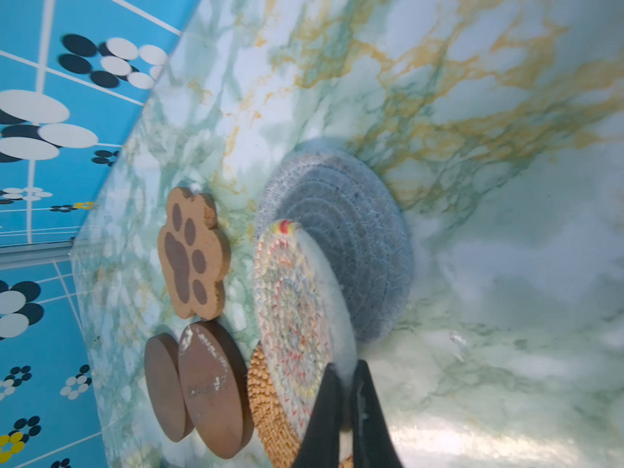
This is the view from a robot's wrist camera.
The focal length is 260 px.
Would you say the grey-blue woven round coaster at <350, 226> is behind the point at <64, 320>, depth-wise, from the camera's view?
no
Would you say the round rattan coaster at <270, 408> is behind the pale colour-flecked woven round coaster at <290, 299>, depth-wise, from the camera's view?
yes
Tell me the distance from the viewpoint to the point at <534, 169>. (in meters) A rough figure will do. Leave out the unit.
0.08
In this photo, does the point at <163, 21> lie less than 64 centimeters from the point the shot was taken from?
yes
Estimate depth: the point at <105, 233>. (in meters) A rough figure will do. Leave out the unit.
0.46
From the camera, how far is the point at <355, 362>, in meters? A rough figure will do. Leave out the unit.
0.08
